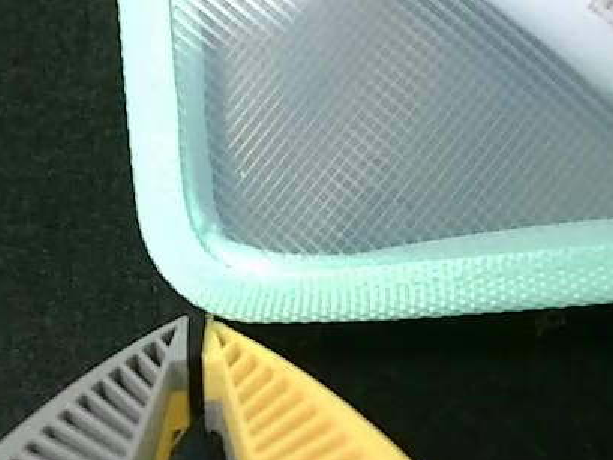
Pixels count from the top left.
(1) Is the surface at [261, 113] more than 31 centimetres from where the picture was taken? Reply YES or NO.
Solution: NO.
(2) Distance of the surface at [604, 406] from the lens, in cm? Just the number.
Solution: 13.1
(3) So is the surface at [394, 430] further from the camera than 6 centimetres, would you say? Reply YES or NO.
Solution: YES.
